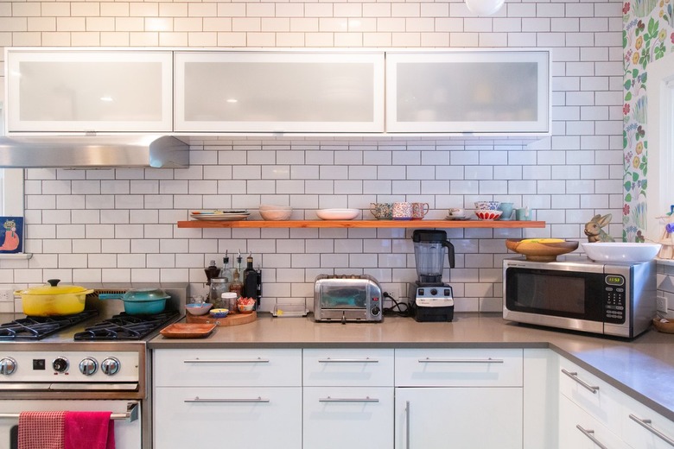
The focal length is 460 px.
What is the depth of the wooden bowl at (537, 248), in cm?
238.3
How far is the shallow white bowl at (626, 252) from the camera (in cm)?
217.8
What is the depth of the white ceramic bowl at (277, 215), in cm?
261.3
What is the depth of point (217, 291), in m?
2.68
